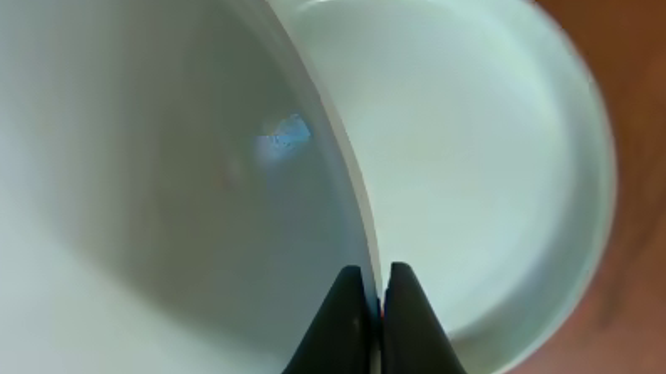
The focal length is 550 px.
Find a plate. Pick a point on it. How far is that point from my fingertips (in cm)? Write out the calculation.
Where the fingertips would meet: pixel (368, 313), depth ≈ 9.5 cm
Plate: pixel (447, 66), depth ≈ 25.1 cm
Ahead = object depth - fingertip depth = 25.1 - 9.5 = 15.6 cm
Right of the fingertips ≈ 3.6 cm
Down from the fingertips ≈ -5.7 cm
Straight-line distance = √(ahead² + right² + down²) = √(15.6² + 3.6² + (-5.7)²) = 17.0 cm
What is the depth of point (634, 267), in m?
0.249
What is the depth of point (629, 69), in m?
0.259
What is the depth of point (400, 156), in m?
0.248
